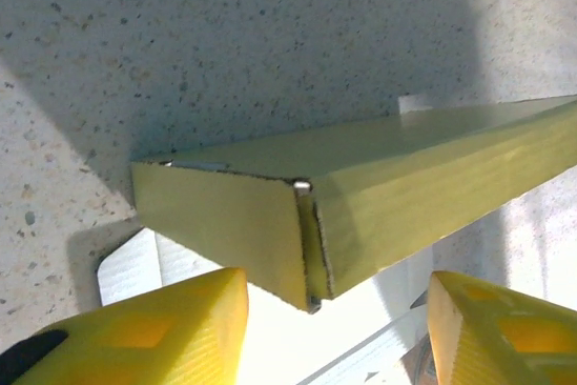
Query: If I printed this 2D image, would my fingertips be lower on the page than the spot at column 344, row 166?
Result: Yes.
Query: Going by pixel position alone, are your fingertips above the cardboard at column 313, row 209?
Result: No.
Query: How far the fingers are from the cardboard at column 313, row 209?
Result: 19 mm in a straight line.
